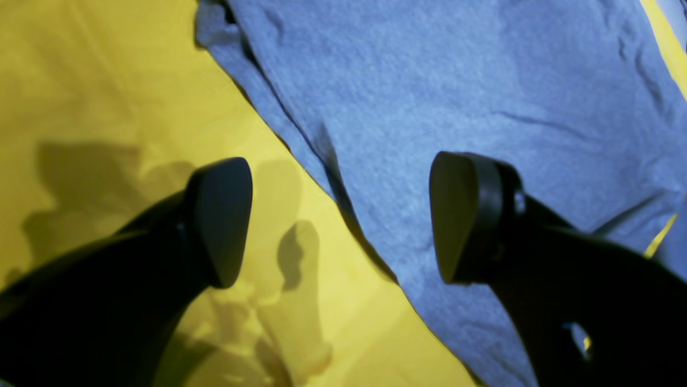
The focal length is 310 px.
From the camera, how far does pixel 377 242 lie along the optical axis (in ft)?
0.693

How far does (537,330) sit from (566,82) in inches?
13.47

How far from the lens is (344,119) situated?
21.1cm

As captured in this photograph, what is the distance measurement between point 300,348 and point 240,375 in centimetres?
3.6

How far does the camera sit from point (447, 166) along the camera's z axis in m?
0.088

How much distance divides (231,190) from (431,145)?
18.1 centimetres

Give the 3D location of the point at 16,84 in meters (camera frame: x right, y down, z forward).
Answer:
(-0.176, -0.058, 0.165)

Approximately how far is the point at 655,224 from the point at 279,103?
40.4 cm

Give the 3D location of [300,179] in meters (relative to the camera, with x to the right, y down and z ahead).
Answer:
(-0.028, -0.009, 0.202)

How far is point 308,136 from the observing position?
0.202 metres

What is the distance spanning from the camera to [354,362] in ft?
0.654

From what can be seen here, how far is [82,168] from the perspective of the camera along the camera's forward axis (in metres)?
0.167

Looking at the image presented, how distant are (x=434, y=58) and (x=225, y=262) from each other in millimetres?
232

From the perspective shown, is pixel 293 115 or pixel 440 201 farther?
pixel 293 115

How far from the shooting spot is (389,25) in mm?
234

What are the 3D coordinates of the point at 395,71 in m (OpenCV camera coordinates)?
(0.039, -0.092, 0.231)

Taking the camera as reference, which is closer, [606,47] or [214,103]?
[214,103]

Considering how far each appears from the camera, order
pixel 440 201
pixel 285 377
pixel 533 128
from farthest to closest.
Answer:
pixel 533 128 → pixel 285 377 → pixel 440 201

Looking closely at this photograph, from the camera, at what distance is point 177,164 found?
0.181m

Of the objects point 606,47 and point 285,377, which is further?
point 606,47

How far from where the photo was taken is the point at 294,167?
20.2 cm

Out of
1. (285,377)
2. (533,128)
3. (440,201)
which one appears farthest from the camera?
(533,128)

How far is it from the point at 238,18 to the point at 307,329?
0.198 metres
